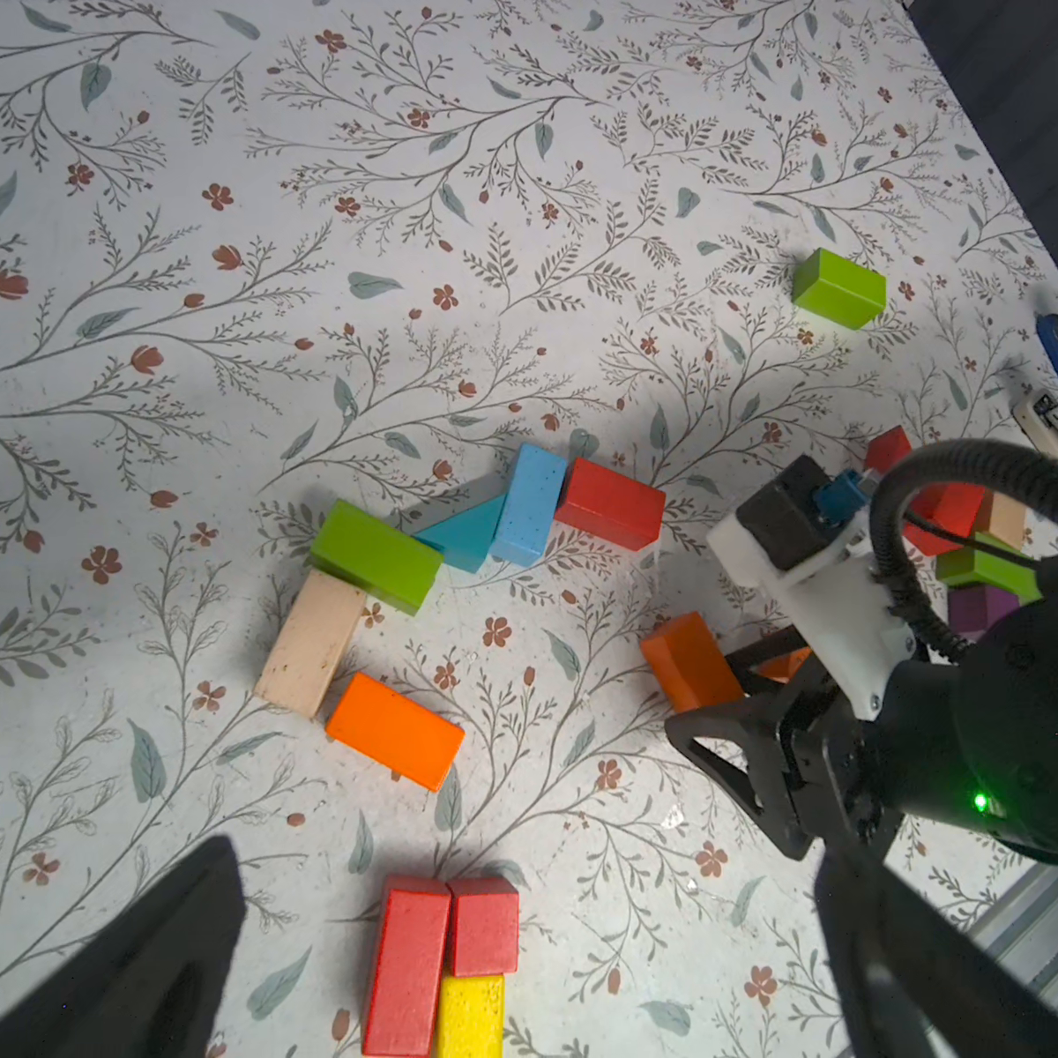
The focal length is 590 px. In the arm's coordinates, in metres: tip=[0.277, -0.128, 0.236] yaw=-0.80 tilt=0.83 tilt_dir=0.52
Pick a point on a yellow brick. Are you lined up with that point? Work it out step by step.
Yellow brick: at (470, 1017)
Where the gripper would land if it went straight down: (414, 785)
Error right in the picture ≈ 0.028 m
Error up in the picture ≈ -0.086 m
Picture right, in the arm's axes = (cos(yaw), sin(yaw)) = (cos(-0.80), sin(-0.80)) = (0.697, -0.717)
Picture up, in the arm's axes = (-sin(yaw), cos(yaw)) = (0.717, 0.697)
Move = error right × picture right + error up × picture up = 0.028 × (0.697, -0.717) + (-0.086) × (0.717, 0.697) = (-0.042, -0.080) m
New position = tip + move = (0.277, -0.128) + (-0.042, -0.080) = (0.235, -0.208) m
Distance to move = √((-0.042)² + (-0.080)²) = 0.090 m
Lined up (within 0.02 m)? 0.090 ≥ 0.02, so no
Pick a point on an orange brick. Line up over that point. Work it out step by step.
Orange brick: at (393, 728)
Where the gripper would land if it went straight down: (414, 785)
Error right in the picture ≈ -0.011 m
Error up in the picture ≈ 0.023 m
Picture right, in the arm's axes = (cos(yaw), sin(yaw)) = (cos(-0.80), sin(-0.80)) = (0.697, -0.717)
Picture up, in the arm's axes = (-sin(yaw), cos(yaw)) = (0.717, 0.697)
Move = error right × picture right + error up × picture up = -0.011 × (0.697, -0.717) + 0.023 × (0.717, 0.697) = (0.009, 0.024) m
New position = tip + move = (0.277, -0.128) + (0.009, 0.024) = (0.286, -0.104) m
Distance to move = √(0.009² + 0.024²) = 0.026 m
Lined up already (within 0.02 m)? 0.026 ≥ 0.02, so no
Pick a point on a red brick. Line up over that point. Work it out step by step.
Red brick: at (608, 505)
Where the gripper would land if it went straight down: (414, 785)
Error right in the picture ≈ 0.100 m
Error up in the picture ≈ 0.136 m
Picture right, in the arm's axes = (cos(yaw), sin(yaw)) = (cos(-0.80), sin(-0.80)) = (0.697, -0.717)
Picture up, in the arm's axes = (-sin(yaw), cos(yaw)) = (0.717, 0.697)
Move = error right × picture right + error up × picture up = 0.100 × (0.697, -0.717) + 0.136 × (0.717, 0.697) = (0.167, 0.023) m
New position = tip + move = (0.277, -0.128) + (0.167, 0.023) = (0.444, -0.105) m
Distance to move = √(0.167² + 0.023²) = 0.169 m
Lined up already (within 0.02 m)? 0.169 ≥ 0.02, so no
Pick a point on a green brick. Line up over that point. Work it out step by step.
Green brick: at (377, 555)
Where the gripper would land if it went straight down: (414, 785)
Error right in the picture ≈ -0.024 m
Error up in the picture ≈ 0.099 m
Picture right, in the arm's axes = (cos(yaw), sin(yaw)) = (cos(-0.80), sin(-0.80)) = (0.697, -0.717)
Picture up, in the arm's axes = (-sin(yaw), cos(yaw)) = (0.717, 0.697)
Move = error right × picture right + error up × picture up = -0.024 × (0.697, -0.717) + 0.099 × (0.717, 0.697) = (0.054, 0.086) m
New position = tip + move = (0.277, -0.128) + (0.054, 0.086) = (0.331, -0.042) m
Distance to move = √(0.054² + 0.086²) = 0.102 m
Lined up already (within 0.02 m)? 0.102 ≥ 0.02, so no
